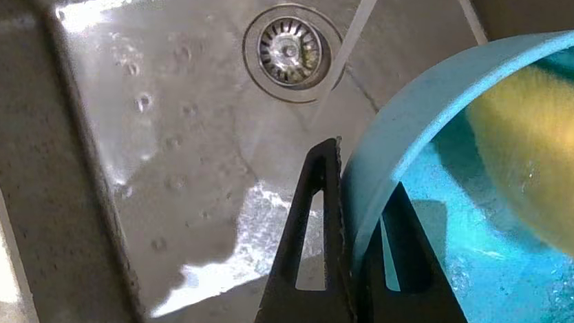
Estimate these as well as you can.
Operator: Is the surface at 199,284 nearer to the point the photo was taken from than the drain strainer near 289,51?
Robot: yep
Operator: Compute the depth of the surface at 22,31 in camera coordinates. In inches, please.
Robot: The camera is 14.3 inches from the surface at 22,31.
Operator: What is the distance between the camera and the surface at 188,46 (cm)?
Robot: 47.7 centimeters, roughly.
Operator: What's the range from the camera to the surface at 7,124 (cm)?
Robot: Approximately 26.6 centimeters.
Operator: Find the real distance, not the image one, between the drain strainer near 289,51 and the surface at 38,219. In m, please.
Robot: My estimate is 0.318 meters.
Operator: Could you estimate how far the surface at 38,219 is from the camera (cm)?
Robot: Maybe 26.4 centimeters.
